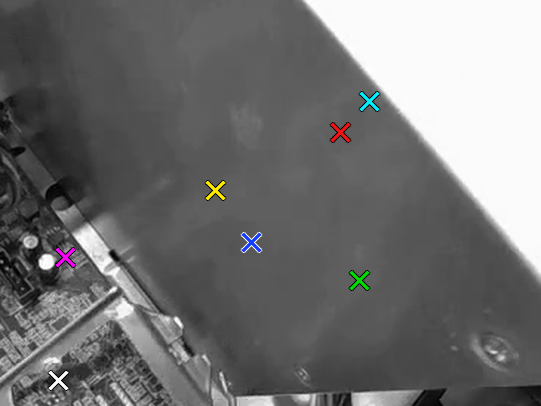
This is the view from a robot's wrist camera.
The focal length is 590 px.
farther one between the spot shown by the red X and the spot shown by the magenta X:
the spot shown by the magenta X
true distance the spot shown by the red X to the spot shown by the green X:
2.5 cm
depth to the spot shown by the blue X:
10.5 cm
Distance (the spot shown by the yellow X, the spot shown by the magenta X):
9.7 cm
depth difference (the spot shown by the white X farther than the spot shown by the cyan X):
10.7 cm
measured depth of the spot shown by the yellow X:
10.4 cm
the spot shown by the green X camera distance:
8.4 cm
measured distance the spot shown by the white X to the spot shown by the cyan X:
14.4 cm
